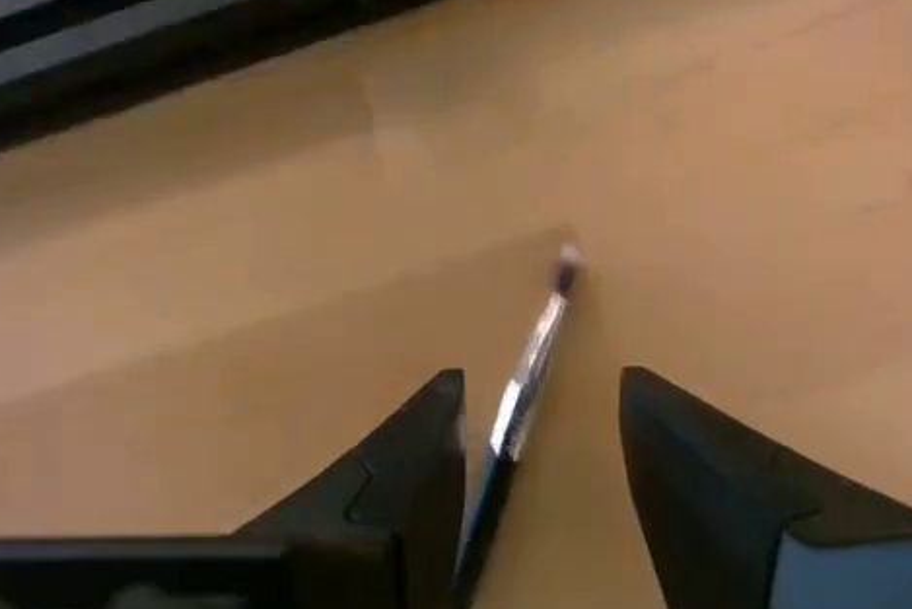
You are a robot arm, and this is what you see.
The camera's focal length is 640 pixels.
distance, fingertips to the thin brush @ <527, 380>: 2 centimeters
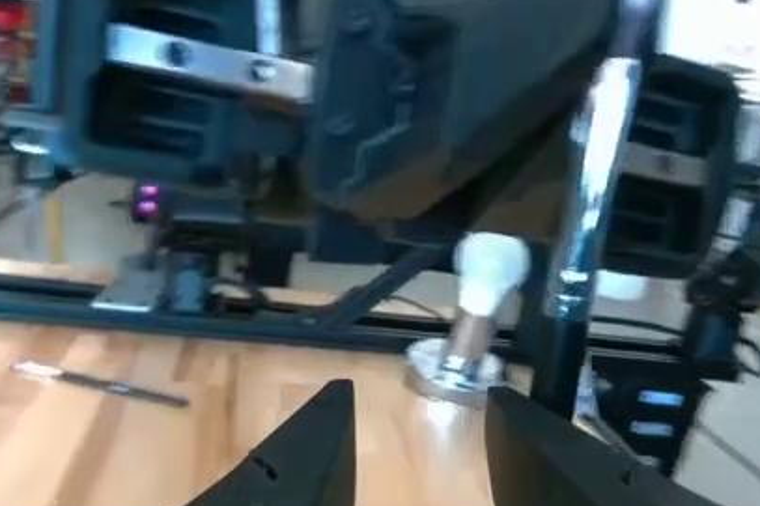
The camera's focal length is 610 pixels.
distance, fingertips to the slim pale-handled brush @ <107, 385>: 41 centimeters
